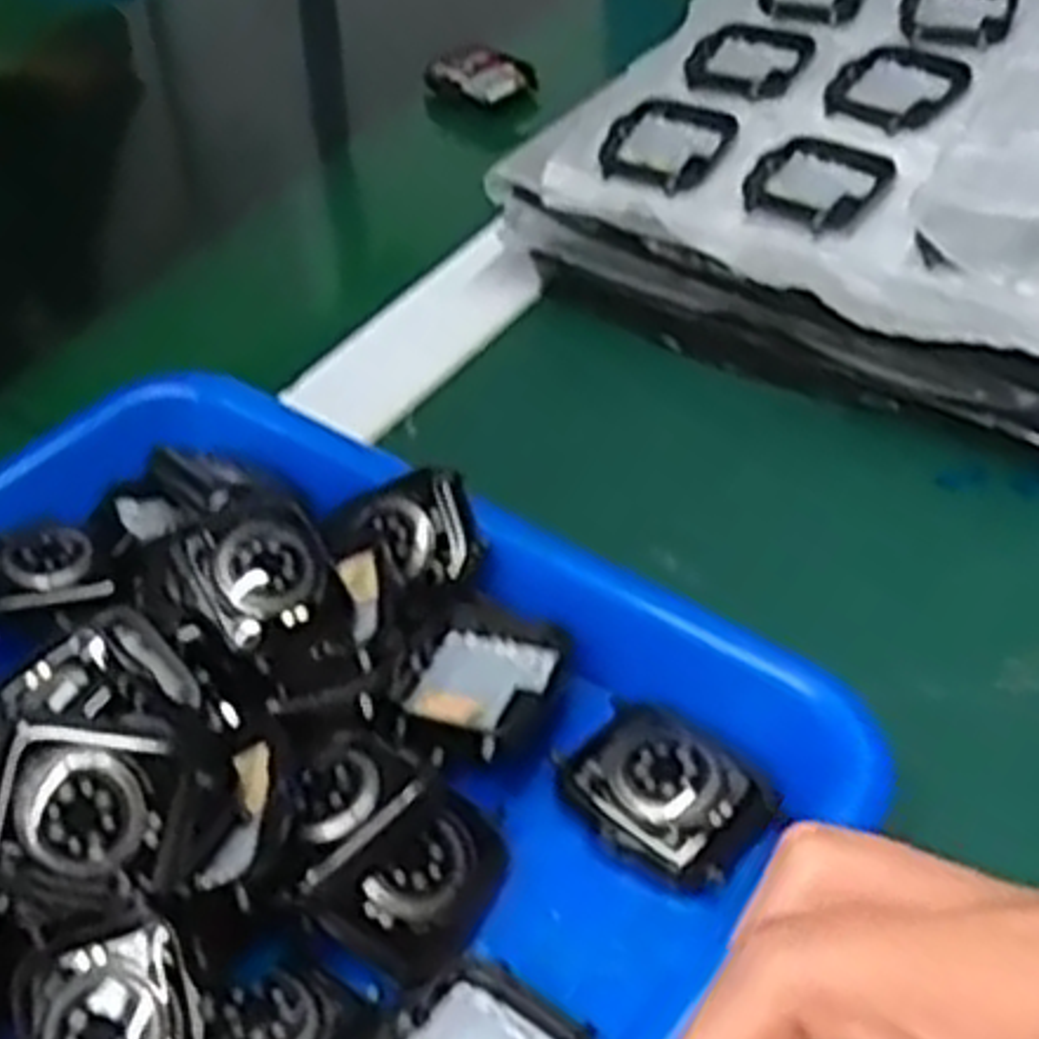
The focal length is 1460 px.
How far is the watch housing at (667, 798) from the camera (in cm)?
32.7
